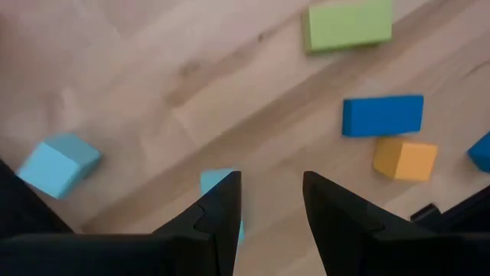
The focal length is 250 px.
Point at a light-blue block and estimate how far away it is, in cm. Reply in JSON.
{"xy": [62, 161], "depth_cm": 15.9}
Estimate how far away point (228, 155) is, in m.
0.20
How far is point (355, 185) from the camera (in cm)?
21.9
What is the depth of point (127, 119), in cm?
18.6
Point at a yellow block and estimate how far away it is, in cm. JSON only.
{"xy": [403, 157], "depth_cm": 18.5}
